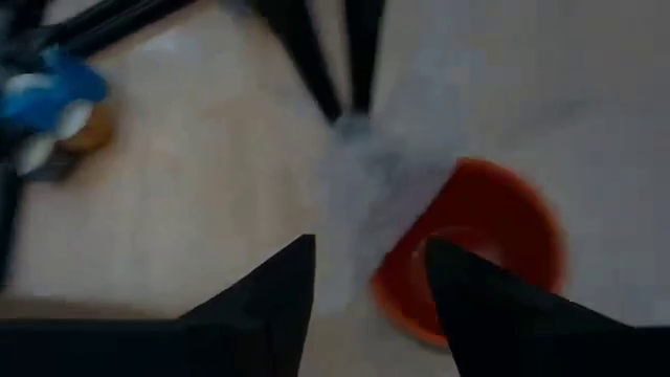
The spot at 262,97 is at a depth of 35.9 centimeters.
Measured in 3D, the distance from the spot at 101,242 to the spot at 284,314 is 39.1 centimeters.
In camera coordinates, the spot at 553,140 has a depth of 25.2 centimeters.
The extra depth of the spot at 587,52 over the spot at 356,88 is 14.5 centimeters.
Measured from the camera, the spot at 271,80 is 36.2 centimeters away.
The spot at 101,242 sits 36.9 centimeters from the camera.
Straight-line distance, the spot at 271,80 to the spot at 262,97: 2.2 centimeters.
